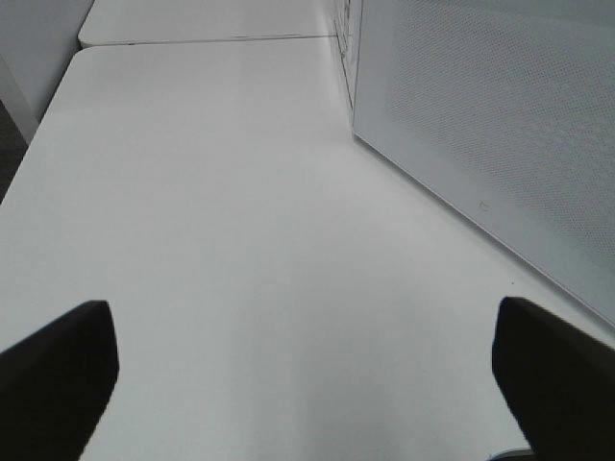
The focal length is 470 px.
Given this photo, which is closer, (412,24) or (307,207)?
(412,24)

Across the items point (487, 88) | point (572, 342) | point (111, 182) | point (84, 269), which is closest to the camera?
point (572, 342)

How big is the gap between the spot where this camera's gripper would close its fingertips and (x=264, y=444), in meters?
0.250

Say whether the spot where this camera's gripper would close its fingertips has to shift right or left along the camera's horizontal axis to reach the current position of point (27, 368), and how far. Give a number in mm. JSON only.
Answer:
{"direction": "left", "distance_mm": 49}

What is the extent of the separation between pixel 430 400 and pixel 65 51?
62.6cm

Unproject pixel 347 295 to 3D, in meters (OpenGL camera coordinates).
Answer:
(0.036, -0.074, -0.409)

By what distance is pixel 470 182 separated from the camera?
423 mm

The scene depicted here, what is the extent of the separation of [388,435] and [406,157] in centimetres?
26.1

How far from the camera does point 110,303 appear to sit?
407 mm

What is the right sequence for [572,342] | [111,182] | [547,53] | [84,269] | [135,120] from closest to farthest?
[572,342]
[547,53]
[84,269]
[111,182]
[135,120]

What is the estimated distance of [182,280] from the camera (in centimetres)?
42.1

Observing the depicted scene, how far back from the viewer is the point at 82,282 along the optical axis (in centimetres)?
42.1

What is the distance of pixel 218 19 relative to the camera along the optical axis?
2.353ft

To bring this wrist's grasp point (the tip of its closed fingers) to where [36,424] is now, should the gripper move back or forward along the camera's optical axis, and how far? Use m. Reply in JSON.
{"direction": "back", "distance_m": 0.033}

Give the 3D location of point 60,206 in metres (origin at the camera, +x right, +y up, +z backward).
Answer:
(-0.247, 0.003, -0.481)

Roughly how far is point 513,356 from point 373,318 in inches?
11.34

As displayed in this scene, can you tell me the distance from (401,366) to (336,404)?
0.058 meters

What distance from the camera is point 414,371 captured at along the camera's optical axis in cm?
36.5

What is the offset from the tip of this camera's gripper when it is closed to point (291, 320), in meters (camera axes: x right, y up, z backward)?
(-0.012, -0.060, -0.274)

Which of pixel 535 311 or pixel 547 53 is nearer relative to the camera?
pixel 535 311

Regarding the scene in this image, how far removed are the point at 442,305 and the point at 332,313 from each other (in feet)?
0.304

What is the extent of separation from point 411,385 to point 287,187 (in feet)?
0.748

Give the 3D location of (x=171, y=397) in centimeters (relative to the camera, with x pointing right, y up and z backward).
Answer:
(-10.0, -13.9, -35.5)

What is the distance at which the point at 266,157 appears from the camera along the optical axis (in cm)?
52.4

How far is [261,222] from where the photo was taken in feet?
1.521

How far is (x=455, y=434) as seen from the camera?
1.100 feet

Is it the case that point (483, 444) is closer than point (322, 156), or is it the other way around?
point (483, 444)
